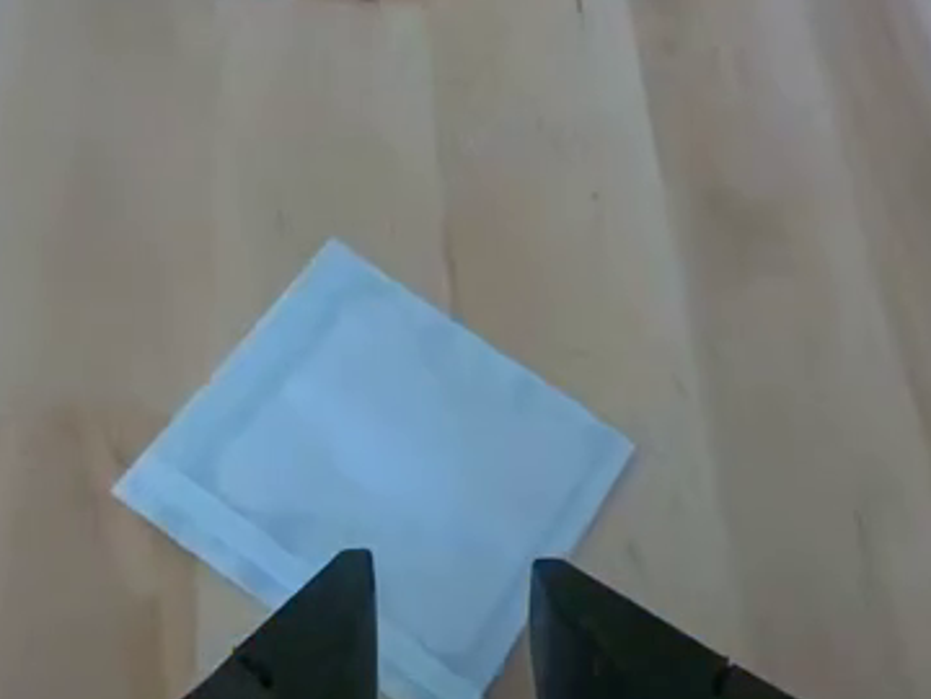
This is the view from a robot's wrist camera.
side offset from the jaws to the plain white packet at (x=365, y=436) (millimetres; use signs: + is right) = -14
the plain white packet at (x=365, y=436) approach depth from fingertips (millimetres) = 36
